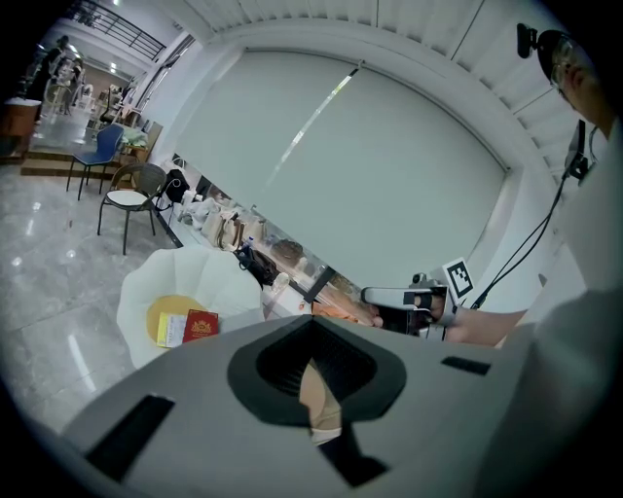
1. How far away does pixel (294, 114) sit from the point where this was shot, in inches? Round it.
40 in
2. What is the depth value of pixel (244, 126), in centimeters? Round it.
112 cm
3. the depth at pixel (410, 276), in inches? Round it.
39 in
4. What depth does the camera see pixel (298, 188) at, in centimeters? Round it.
109 cm
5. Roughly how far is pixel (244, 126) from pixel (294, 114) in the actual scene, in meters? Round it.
0.51 m
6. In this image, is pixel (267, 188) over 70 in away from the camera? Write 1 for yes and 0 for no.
0
